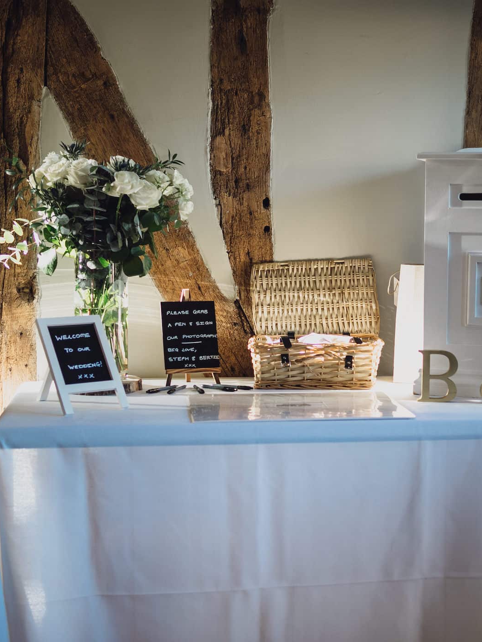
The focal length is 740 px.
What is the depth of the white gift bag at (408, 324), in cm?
226.8
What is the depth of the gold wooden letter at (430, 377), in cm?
193.9
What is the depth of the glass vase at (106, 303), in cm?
204.5
